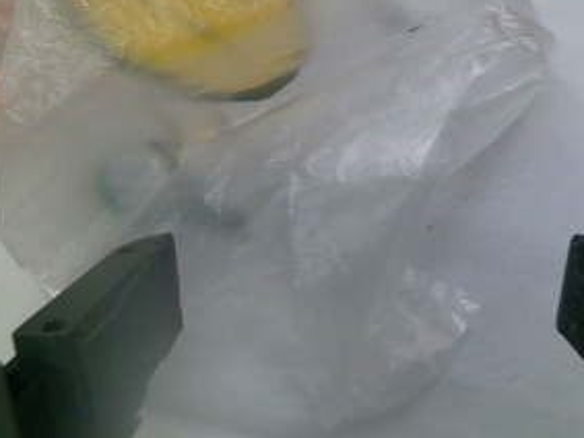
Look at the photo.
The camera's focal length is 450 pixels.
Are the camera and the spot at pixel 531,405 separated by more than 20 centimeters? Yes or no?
no
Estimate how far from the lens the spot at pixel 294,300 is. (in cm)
17.7
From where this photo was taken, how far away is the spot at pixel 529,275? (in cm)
17.0
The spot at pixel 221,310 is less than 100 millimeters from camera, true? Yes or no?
no
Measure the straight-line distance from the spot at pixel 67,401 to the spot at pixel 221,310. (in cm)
12.0
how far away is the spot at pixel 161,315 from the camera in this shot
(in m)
0.086
